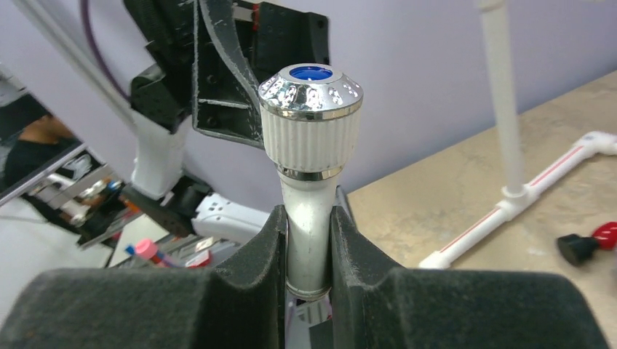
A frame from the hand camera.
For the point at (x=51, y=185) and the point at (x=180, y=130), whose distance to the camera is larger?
the point at (x=51, y=185)
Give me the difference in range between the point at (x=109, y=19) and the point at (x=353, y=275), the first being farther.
49.1 cm
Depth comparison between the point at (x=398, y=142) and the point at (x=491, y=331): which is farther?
the point at (x=398, y=142)
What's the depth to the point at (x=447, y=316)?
3.3 cm
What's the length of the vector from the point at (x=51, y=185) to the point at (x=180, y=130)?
87.5 cm
